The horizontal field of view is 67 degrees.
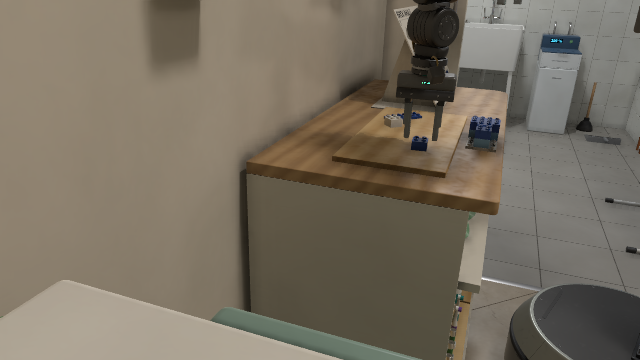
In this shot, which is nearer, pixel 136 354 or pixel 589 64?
pixel 136 354

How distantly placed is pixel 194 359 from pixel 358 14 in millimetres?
1485

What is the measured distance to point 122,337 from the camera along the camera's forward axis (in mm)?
179

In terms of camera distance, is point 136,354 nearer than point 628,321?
Yes

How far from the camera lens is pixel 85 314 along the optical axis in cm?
19.0

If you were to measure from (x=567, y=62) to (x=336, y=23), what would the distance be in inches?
131.37

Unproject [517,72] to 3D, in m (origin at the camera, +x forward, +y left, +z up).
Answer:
(4.557, -1.870, 1.018)

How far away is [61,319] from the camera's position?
0.614 feet

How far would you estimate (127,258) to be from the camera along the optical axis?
67.9 centimetres

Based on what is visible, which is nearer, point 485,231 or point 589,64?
point 485,231

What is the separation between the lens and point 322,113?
1.29 meters

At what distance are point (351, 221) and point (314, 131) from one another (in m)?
0.31

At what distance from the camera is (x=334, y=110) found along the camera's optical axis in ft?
4.35

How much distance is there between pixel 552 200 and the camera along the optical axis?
287.5 cm

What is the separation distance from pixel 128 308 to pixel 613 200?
321.2 centimetres

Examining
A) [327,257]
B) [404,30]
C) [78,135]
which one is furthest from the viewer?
[404,30]

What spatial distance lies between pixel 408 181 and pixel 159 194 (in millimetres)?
423

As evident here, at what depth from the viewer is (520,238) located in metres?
2.43

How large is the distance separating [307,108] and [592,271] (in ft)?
5.46

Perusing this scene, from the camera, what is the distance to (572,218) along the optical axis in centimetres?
265.5

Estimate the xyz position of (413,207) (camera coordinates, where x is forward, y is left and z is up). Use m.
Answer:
(0.842, -0.164, -0.048)

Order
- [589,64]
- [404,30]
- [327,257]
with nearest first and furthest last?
[327,257]
[404,30]
[589,64]

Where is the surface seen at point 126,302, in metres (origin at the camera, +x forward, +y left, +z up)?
(0.198, 0.080, -0.050)
